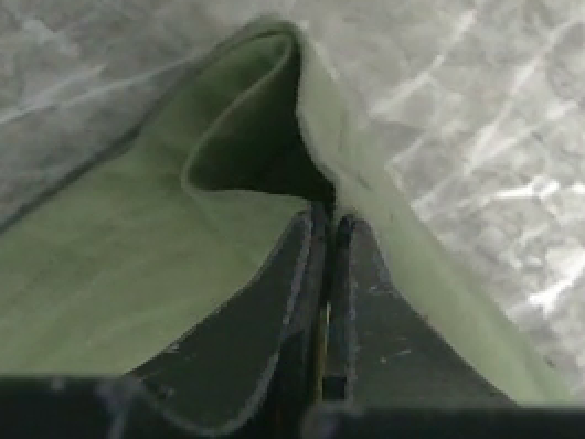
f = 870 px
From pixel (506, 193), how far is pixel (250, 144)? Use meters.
That's roughly 0.132m.

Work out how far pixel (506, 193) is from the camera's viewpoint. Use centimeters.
Looks like 27.6cm.

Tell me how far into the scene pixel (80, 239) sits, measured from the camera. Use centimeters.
Around 17.5cm.

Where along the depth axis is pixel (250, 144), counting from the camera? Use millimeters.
Around 170mm.

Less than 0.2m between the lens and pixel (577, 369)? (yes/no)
No

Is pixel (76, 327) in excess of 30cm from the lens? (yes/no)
No

